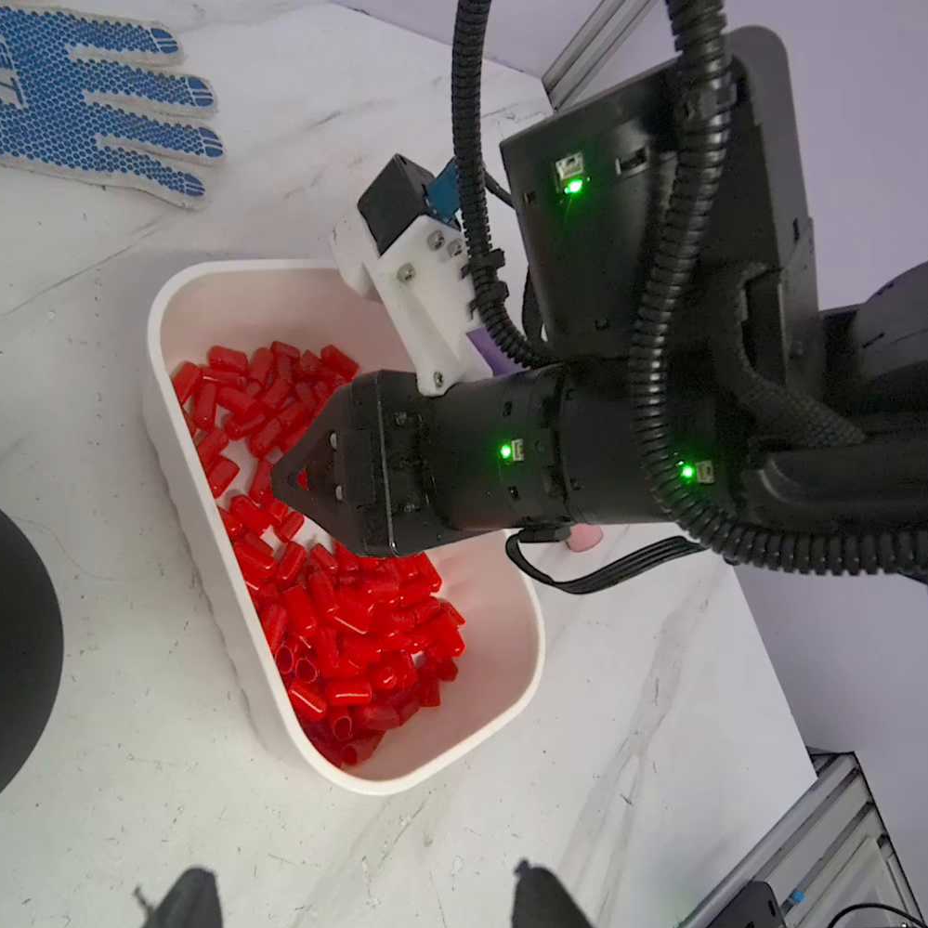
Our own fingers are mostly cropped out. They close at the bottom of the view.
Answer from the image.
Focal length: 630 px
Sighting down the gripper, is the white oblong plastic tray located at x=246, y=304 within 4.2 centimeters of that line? No.
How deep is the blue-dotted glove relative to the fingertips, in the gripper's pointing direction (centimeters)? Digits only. 35
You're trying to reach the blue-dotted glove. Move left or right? left
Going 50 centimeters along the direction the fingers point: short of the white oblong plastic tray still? No.
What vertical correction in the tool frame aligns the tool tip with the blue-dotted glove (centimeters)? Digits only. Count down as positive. -15
